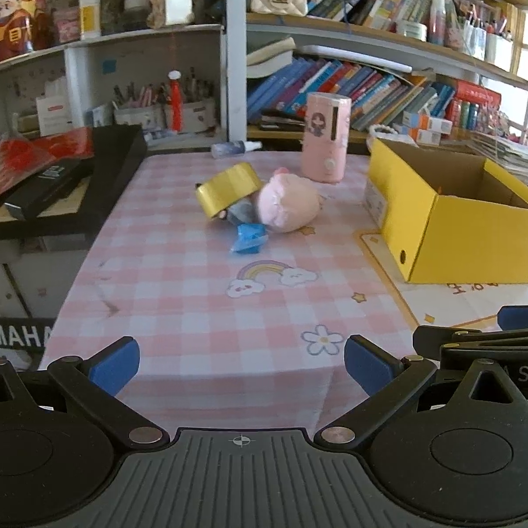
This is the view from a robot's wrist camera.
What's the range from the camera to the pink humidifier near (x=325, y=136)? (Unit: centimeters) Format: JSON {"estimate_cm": 54.6}
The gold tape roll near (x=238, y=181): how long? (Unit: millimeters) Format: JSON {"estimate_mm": 85}
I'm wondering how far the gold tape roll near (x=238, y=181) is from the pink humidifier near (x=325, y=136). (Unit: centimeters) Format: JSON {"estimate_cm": 23.2}
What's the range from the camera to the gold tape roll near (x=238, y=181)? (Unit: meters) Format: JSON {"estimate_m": 0.420}
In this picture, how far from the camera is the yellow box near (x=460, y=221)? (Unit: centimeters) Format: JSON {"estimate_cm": 30.4}
